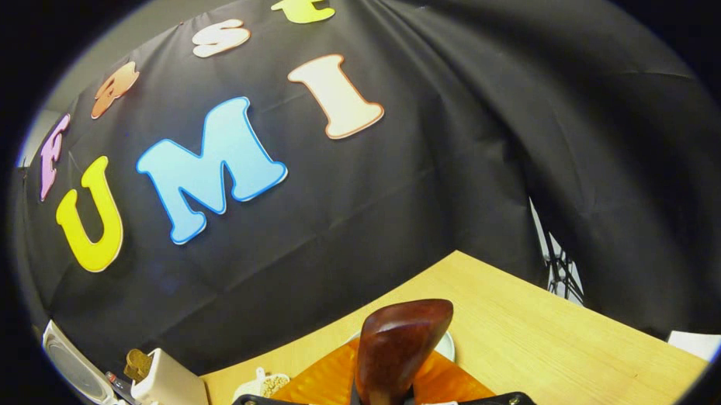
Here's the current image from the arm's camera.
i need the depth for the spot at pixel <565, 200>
Somewhere near 444 millimetres.

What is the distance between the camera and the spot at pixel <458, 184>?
That's 592 millimetres.

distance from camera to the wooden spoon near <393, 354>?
Depth: 62 millimetres.

